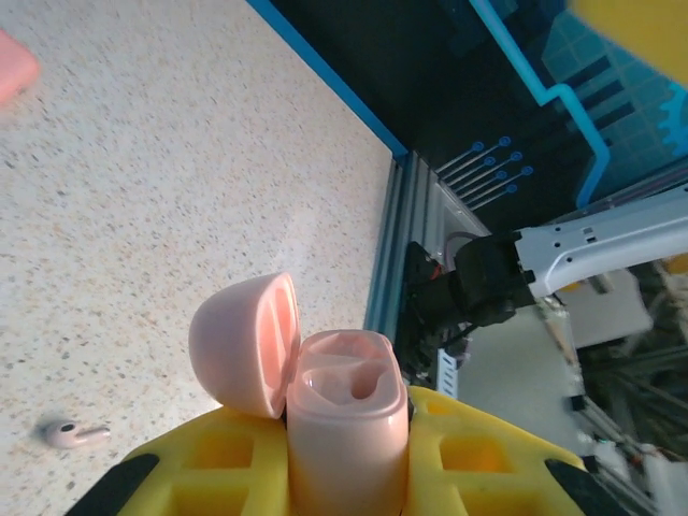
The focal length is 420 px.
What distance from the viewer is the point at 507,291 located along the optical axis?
421mm

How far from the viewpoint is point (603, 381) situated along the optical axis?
3.325 m

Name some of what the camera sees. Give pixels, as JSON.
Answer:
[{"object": "open pink case", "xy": [344, 403]}]

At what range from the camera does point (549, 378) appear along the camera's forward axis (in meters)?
0.764

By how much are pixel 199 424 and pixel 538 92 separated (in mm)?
692

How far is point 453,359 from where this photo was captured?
552 mm

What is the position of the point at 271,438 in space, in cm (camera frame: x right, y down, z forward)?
(-1.2, 2.9, 6.7)

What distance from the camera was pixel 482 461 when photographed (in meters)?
0.067

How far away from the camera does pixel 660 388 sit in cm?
313.5

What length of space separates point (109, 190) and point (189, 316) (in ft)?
0.361

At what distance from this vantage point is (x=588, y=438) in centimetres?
78.3

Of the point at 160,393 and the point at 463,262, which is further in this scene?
the point at 463,262

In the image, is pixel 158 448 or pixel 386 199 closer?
pixel 158 448

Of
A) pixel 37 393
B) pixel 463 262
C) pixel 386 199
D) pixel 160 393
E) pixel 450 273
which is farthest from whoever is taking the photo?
pixel 386 199

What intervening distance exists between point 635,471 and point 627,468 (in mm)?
39

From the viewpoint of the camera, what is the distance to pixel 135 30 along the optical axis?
1.261 ft

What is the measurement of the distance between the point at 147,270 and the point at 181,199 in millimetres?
73

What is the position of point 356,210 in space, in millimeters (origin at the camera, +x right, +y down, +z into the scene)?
(16, -59, 526)
